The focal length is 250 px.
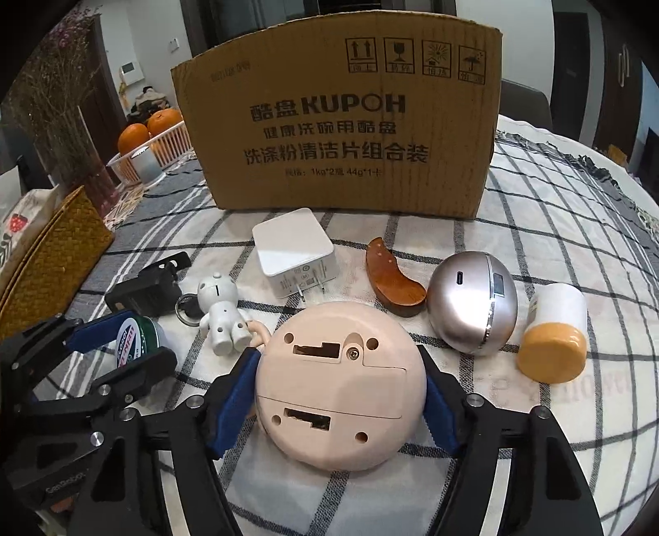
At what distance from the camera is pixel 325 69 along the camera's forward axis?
110 millimetres

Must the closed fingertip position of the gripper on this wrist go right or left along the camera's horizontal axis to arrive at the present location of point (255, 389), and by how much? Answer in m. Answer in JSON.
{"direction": "left", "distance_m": 0.033}

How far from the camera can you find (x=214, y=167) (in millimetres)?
182

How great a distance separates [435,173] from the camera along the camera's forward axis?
0.501 feet

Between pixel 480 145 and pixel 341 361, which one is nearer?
pixel 341 361

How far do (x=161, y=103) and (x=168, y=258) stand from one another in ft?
6.34

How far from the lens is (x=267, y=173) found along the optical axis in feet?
0.59

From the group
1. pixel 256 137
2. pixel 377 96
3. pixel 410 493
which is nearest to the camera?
pixel 410 493

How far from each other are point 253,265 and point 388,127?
0.13 metres

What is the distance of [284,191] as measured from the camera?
193mm

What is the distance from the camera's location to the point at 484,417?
6.2 cm

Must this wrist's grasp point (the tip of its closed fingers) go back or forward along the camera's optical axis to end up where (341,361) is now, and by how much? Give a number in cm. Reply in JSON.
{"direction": "back", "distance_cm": 4.3}

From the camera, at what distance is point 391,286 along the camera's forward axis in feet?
0.46

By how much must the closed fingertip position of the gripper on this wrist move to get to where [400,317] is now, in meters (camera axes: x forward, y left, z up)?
(0.009, -0.037, 0.018)

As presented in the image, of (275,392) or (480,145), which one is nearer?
(275,392)

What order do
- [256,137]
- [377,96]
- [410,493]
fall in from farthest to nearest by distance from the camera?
[256,137]
[377,96]
[410,493]

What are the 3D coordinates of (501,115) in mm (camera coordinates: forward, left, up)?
(418, -414, 414)

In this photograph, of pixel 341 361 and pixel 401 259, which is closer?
pixel 341 361

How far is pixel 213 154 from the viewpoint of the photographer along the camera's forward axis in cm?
17.1

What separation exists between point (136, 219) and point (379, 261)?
33.4 cm

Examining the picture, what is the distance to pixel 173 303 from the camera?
15.4 cm

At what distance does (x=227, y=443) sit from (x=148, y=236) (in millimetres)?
266

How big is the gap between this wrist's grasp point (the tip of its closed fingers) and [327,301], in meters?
0.03

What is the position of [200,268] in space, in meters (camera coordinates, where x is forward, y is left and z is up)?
(0.184, 0.106, 0.012)

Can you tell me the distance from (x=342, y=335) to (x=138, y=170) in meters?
0.46

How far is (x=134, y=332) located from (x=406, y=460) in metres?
0.16

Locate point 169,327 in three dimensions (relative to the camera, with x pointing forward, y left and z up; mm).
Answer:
(151, 116, -31)
